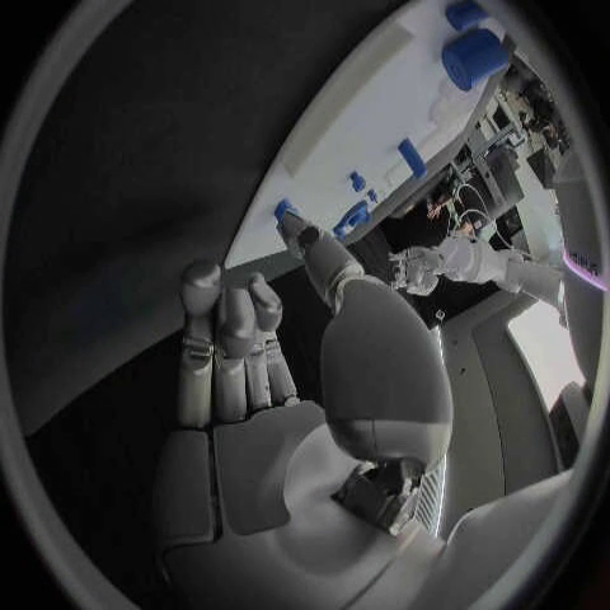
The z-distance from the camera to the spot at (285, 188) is 12 cm.
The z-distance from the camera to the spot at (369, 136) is 10 cm.
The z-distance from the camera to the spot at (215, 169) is 8 cm.
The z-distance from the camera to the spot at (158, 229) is 8 cm.
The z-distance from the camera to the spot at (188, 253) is 12 cm.
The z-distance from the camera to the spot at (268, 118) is 7 cm.
